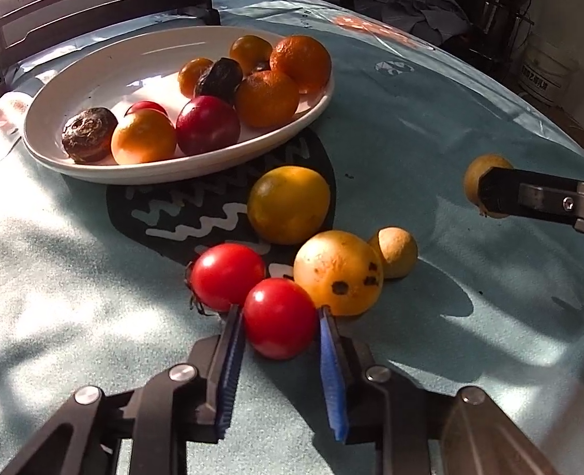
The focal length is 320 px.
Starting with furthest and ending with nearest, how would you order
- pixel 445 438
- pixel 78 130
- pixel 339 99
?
1. pixel 339 99
2. pixel 78 130
3. pixel 445 438

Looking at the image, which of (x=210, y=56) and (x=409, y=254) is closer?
(x=409, y=254)

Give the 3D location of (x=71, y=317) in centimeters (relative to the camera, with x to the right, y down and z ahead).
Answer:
(-10.6, 3.9, 12.3)

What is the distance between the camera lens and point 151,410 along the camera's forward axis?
0.201 feet

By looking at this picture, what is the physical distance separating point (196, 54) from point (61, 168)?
0.22m

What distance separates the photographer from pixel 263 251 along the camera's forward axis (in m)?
0.16

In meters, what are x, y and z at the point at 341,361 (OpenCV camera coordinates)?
(0.014, 0.036, 0.086)

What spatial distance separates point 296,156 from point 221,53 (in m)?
0.18

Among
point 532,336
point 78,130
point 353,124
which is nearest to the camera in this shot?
point 532,336

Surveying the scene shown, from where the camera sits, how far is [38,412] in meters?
0.09

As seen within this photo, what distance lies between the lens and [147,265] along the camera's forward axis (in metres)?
0.15

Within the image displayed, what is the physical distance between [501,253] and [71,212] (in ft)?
0.89

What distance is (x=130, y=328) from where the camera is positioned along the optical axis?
126 millimetres

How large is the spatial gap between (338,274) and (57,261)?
148 millimetres

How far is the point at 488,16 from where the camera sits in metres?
0.90

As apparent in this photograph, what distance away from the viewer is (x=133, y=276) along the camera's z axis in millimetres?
143

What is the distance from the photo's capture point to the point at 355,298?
0.12 meters

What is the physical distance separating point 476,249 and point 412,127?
13.0 cm

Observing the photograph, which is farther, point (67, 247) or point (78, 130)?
point (78, 130)

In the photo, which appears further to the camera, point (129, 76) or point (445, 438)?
point (129, 76)

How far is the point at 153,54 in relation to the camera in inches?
11.00

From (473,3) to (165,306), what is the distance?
5.199ft

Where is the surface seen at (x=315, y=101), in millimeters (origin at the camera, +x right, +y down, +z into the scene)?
(17, -98, 216)
